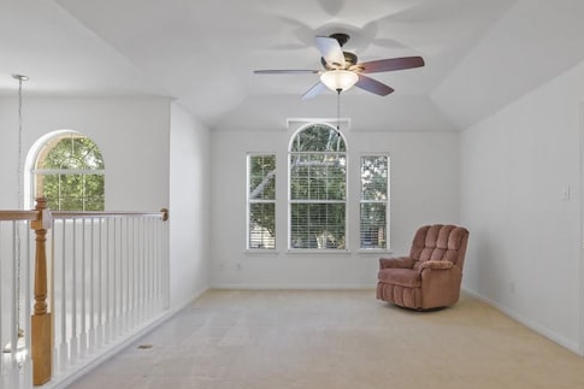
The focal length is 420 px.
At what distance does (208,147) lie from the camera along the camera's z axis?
6.29 metres

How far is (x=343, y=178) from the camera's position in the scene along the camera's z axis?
6.39m

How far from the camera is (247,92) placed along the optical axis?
568cm

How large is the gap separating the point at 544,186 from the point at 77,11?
417cm

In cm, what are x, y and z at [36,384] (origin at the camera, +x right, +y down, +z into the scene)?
(-157, 118, 270)

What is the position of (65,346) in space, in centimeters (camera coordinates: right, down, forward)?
(-155, 105, 300)

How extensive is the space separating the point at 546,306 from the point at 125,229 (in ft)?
13.1

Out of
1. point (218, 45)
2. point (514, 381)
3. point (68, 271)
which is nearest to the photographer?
point (514, 381)

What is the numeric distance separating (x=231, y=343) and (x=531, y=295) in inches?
117

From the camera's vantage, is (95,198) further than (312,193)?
No

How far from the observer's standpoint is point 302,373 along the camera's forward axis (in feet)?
9.74

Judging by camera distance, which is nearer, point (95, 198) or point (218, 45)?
point (218, 45)

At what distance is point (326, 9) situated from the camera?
128 inches

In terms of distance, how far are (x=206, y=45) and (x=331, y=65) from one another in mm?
1324

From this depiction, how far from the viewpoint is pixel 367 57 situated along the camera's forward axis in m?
4.22

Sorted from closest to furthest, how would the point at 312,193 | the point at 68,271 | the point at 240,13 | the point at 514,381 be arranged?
the point at 514,381 → the point at 240,13 → the point at 68,271 → the point at 312,193

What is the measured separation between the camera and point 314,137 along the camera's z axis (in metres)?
6.41

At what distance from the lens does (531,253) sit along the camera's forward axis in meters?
4.06

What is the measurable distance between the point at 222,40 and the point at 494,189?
3606 mm

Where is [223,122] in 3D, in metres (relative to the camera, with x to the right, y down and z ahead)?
(-0.99, -1.06, 6.20)

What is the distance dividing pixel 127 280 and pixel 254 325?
129cm

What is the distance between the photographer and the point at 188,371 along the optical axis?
121 inches

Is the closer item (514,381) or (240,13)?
(514,381)
